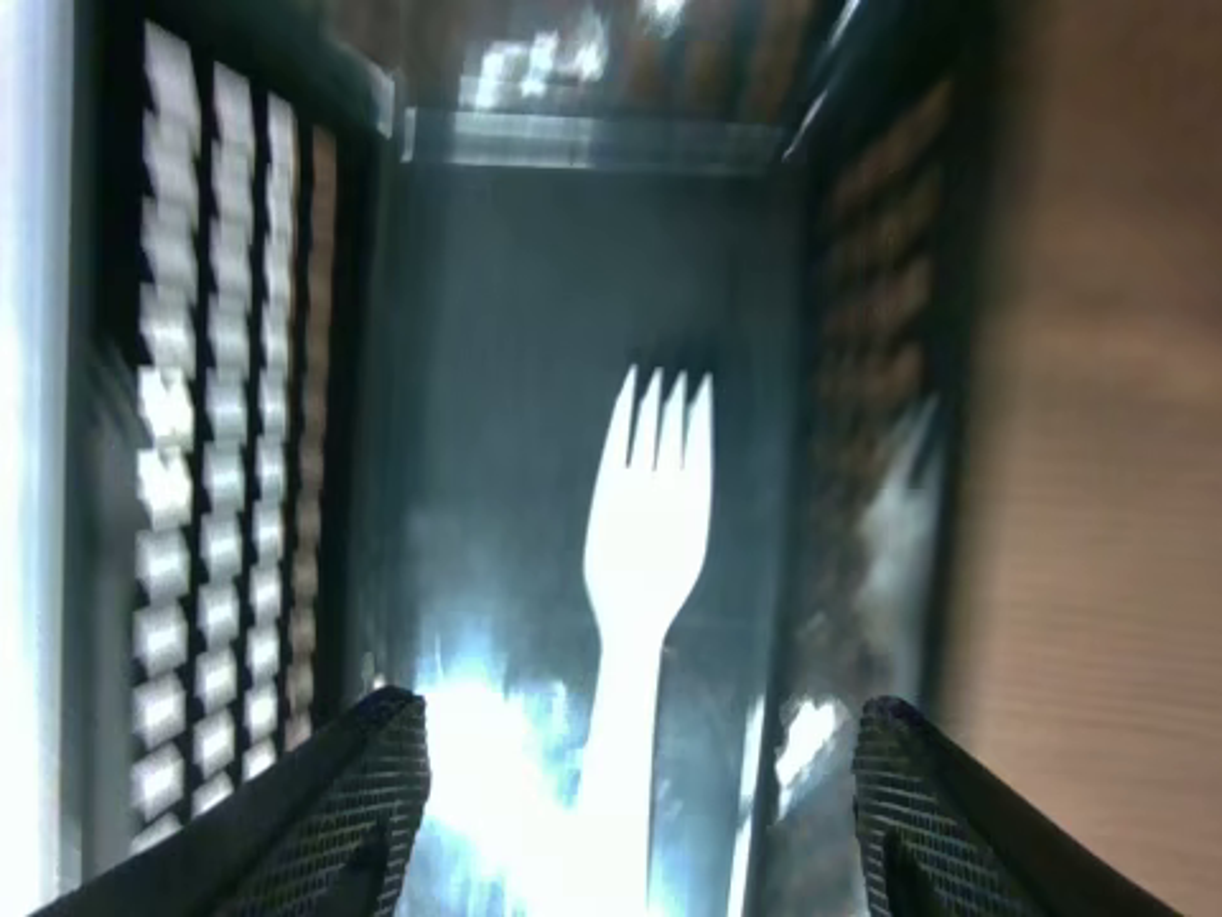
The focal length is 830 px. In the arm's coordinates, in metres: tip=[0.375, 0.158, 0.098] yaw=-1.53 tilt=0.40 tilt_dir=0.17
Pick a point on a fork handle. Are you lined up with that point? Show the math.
Fork handle: at (619, 760)
Where the gripper would land: (662, 585)
Error right in the picture ≈ -0.011 m
Error up in the picture ≈ -0.045 m
Picture right, in the arm's axes = (cos(yaw), sin(yaw)) = (cos(-1.53), sin(-1.53)) = (0.041, -0.999)
Picture up, in the arm's axes = (-sin(yaw), cos(yaw)) = (0.999, 0.041)
Move = error right * picture right + error up * picture up = -0.011 * (0.041, -0.999) + (-0.045) * (0.999, 0.041) = (-0.045, 0.009) m
Target = tip + move = (0.375, 0.158) + (-0.045, 0.009) = (0.330, 0.167) m
Length of the move = sqrt((-0.045)^2 + 0.009^2) = 0.046 m
Lined up (within 0.02 m)? 0.046 >= 0.02, so no
